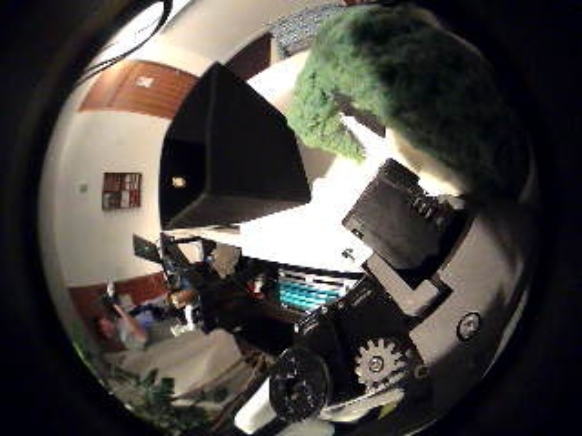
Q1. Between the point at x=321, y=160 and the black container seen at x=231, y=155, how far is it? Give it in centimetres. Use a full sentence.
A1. The direct distance between the black container seen at x=231, y=155 and the point at x=321, y=160 works out to 25.8 cm.

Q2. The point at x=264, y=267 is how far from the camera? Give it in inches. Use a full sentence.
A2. Looking through the camera, the point at x=264, y=267 is about 42.9 in away.

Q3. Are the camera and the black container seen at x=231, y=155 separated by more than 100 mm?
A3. Yes.

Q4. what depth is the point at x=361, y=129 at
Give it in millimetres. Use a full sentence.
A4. From where the picture was taken, the point at x=361, y=129 is about 282 mm away.

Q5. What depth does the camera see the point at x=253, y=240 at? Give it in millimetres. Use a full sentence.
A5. The z-distance from the camera to the point at x=253, y=240 is 474 mm.

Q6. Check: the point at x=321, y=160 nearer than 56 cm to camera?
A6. Yes.

